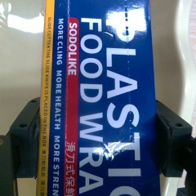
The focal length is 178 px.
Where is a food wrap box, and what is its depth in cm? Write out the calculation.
Pixel: (106, 101)
Opposite edges: (50, 98), (154, 98)
Span in pixels = 154 - 50 = 104 px
Actual span ~ 4.8 cm
Distance = focal length * actual span / span in pixels = 178 * 4.8 / 104 = 8.2 cm
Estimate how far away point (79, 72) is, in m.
0.08
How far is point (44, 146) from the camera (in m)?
0.08
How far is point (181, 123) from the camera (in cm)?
7.5
